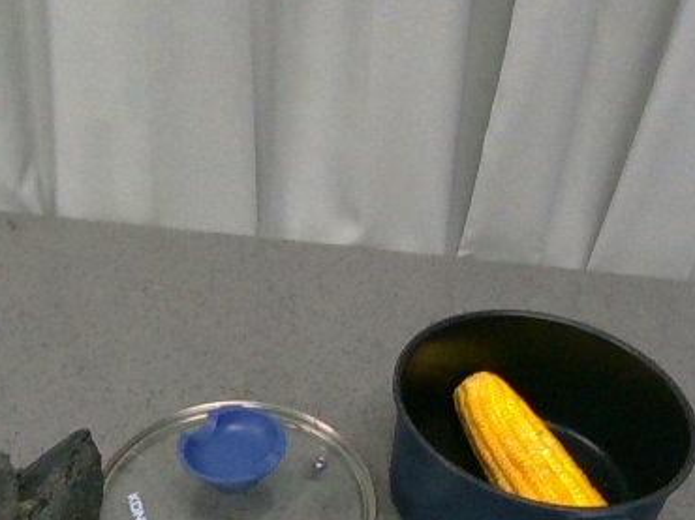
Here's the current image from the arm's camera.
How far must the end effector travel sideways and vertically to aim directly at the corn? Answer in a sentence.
To aim the arm at the corn, jog it 9.3 cm to the right and 20.7 cm down.
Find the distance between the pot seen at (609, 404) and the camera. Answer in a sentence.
The range from the camera to the pot is 48.2 cm.
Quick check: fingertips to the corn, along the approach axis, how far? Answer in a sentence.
In the pointing direction, the distance still to close between the jaws and the corn is 24.3 cm.
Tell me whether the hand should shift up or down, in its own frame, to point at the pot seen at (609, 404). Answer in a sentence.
In the gripper frame, the vertical direction toward the pot seen at (609, 404) is down.
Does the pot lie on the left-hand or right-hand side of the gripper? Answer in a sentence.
Aligning the TCP with the pot requires a shift to the right.
